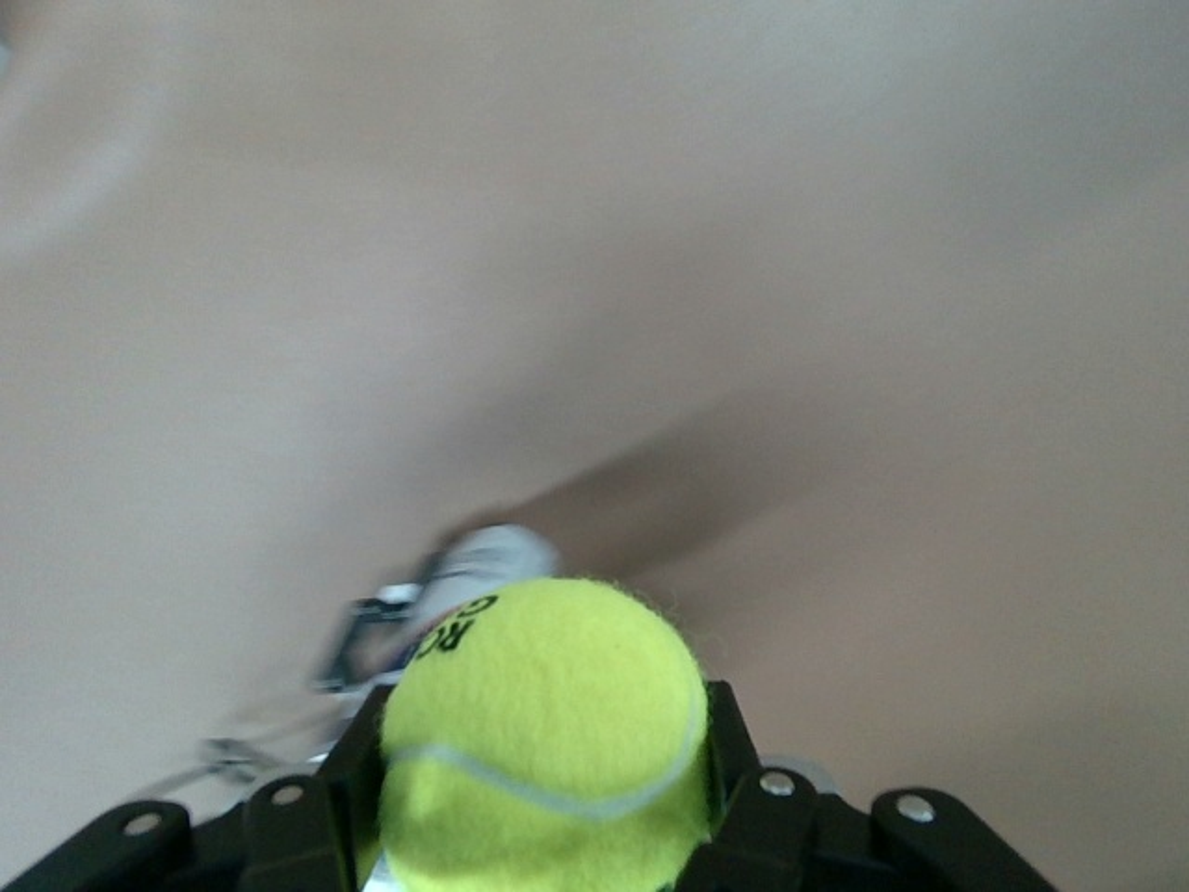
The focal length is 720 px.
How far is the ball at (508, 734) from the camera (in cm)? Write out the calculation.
Actual size ~ 6.1 cm
Opposite edges: (381, 734), (705, 734)
Size in the image = 705 - 381 = 324 px
Depth = focal length * actual size / size in the image = 720 * 6.1 / 324 = 13.6 cm
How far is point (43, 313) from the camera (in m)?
0.465
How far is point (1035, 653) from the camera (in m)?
0.476
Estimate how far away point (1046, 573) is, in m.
0.451
